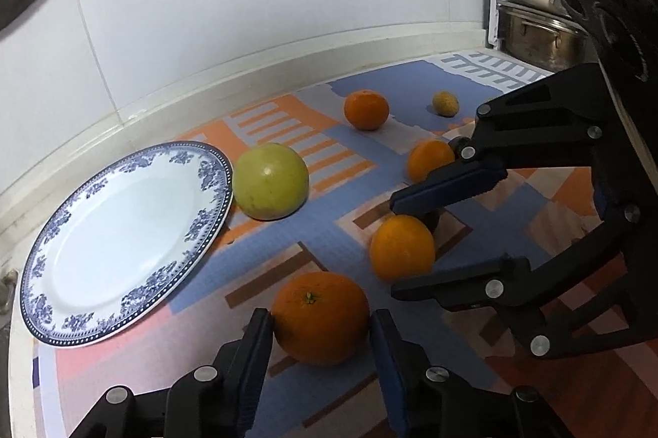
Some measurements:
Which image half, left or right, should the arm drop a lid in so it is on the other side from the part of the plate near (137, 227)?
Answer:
right
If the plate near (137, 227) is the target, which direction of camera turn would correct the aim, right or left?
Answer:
left
